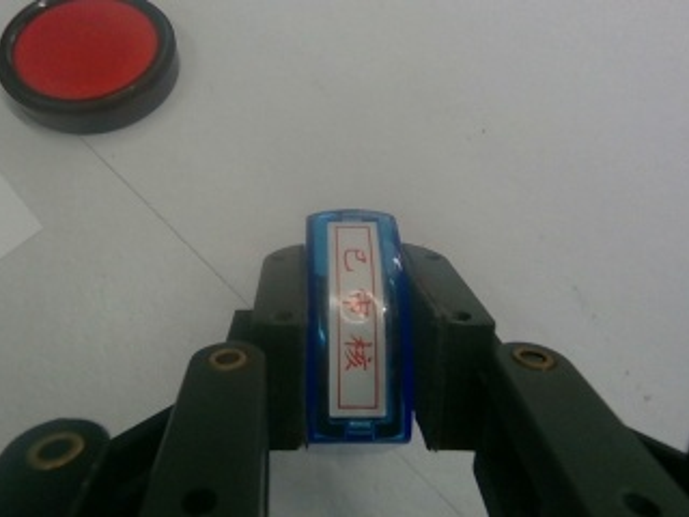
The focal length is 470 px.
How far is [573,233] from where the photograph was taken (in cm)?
18.3

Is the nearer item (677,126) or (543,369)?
(543,369)

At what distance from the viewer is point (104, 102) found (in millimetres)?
167

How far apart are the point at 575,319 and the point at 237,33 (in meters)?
0.180

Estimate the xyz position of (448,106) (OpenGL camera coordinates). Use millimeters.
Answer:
(44, 64, -201)

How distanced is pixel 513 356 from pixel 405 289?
23mm

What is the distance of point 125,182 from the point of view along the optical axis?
169 mm

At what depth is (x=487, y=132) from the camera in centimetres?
19.7

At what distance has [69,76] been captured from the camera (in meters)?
0.170

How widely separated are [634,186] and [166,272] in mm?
184

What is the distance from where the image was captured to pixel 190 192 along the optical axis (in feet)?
0.558

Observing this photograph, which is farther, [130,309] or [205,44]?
[205,44]

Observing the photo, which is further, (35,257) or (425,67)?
(425,67)

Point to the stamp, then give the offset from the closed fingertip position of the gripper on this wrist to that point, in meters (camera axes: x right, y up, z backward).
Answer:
(360, 324), offset (0.002, -0.005, 0.031)

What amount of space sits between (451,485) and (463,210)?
9.6cm

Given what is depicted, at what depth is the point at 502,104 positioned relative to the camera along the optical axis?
20.4 cm

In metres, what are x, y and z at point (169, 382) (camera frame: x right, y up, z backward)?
(-0.055, -0.039, -0.143)

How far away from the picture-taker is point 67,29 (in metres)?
0.180
